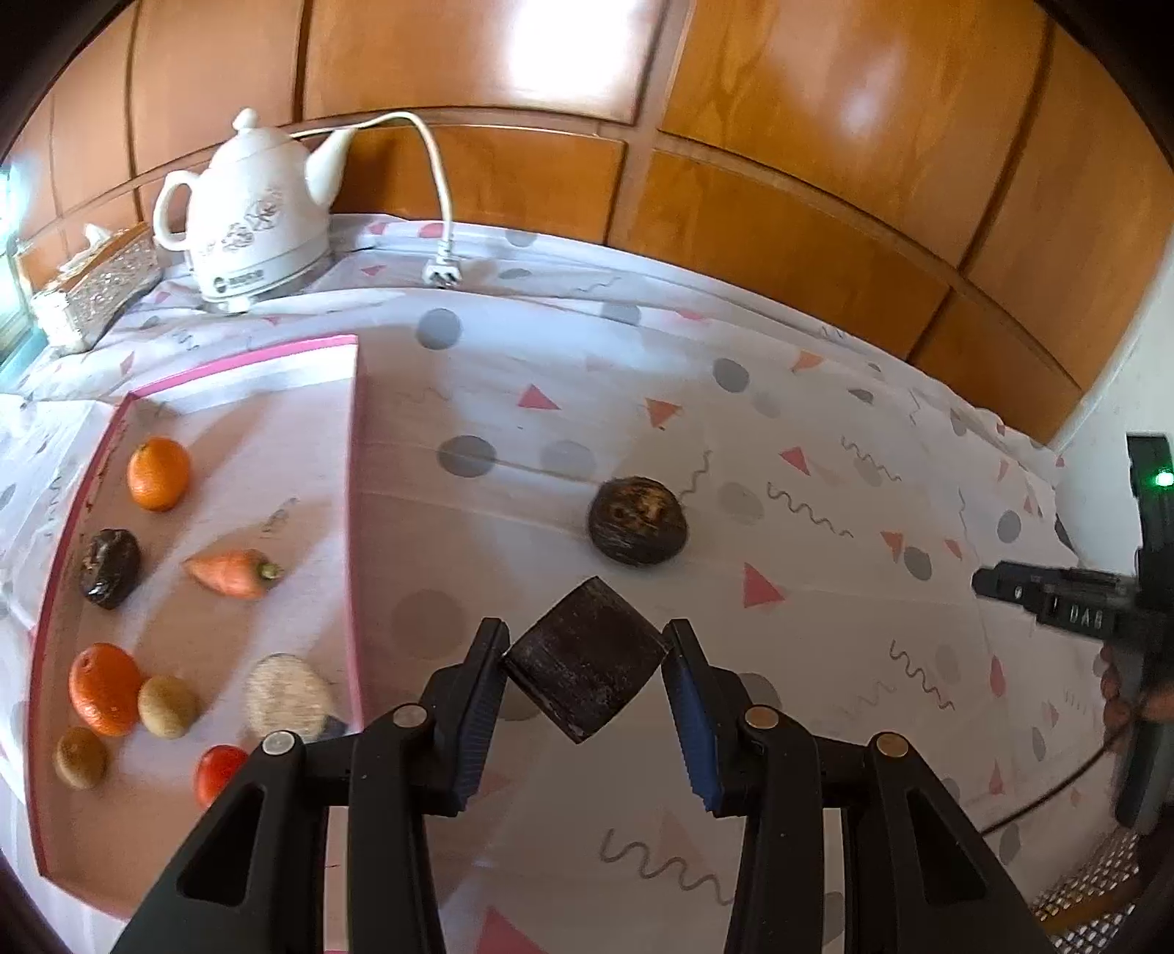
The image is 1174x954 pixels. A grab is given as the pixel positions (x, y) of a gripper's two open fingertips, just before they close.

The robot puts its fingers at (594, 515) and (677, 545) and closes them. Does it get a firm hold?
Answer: No

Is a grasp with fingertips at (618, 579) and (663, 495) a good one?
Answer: Yes

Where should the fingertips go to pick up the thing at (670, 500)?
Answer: [[572, 497], [699, 563]]

